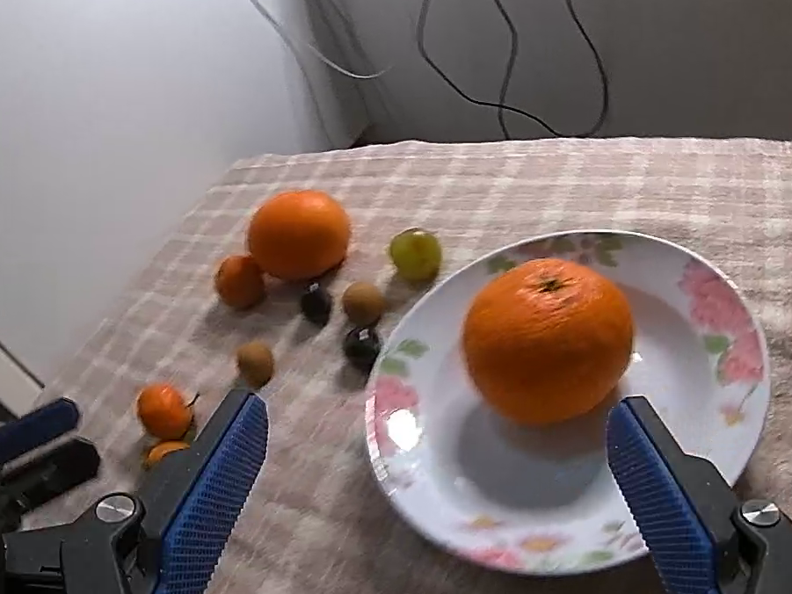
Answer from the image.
### To make the small brown fruit @ (255, 360) as far from the camera as the large orange @ (548, 332), which way would the small brown fruit @ (255, 360) need to move, away from the camera or toward the camera?
toward the camera

### Would the small brown fruit @ (255, 360) lead if the large orange @ (548, 332) and the small brown fruit @ (255, 360) got reeled in toward the camera together?
no

### After mirroring the image left-to-right, would the small brown fruit @ (255, 360) sit to the left or right of the large orange @ (548, 332)?
right

### Split the photo with one vertical cut so the large orange @ (548, 332) and the small brown fruit @ (255, 360) land in different parts: is the small brown fruit @ (255, 360) in the right or left part?
left

### Pulling a blind down over this picture from the top, which disappears first: the small brown fruit @ (255, 360) or the green grape @ (417, 253)?
the green grape

